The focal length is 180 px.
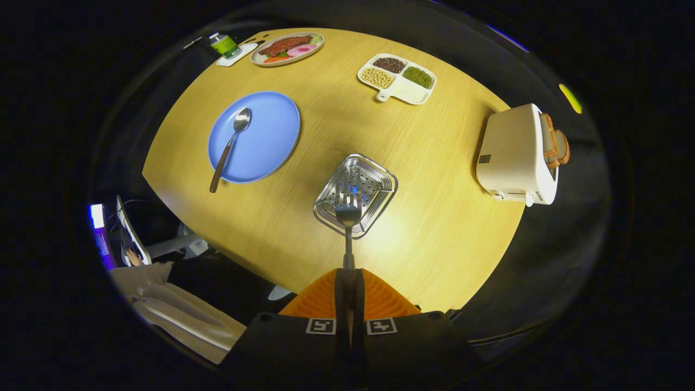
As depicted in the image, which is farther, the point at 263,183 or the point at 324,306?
the point at 263,183

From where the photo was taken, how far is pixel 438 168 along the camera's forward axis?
31.1cm

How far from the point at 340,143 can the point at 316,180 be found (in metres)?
0.086

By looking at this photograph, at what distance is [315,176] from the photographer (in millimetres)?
301

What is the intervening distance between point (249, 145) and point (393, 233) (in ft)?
1.094

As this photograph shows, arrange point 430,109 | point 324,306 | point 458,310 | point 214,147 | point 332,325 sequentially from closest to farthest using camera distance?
point 332,325
point 324,306
point 214,147
point 430,109
point 458,310

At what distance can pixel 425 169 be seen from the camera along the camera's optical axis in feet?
1.018

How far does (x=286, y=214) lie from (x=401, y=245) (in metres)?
0.219

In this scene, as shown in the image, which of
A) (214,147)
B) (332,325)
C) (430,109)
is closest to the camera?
(332,325)

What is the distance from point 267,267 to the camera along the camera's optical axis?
30.6 cm

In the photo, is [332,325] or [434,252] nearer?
[332,325]

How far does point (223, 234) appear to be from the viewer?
0.298 metres

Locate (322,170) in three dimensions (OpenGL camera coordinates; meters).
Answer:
(-0.051, 0.064, -0.301)

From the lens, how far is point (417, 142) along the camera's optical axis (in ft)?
1.009

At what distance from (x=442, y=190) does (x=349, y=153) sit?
0.193 m

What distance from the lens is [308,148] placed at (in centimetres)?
29.9

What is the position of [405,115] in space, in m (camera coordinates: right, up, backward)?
(0.105, 0.198, -0.304)

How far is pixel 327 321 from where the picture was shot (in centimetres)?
6.3

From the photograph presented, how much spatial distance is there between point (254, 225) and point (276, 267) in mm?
104

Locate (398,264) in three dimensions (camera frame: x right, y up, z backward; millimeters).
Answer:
(89, -136, -315)

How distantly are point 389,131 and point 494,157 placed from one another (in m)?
0.211

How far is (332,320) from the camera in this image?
0.211 ft

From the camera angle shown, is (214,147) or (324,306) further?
(214,147)
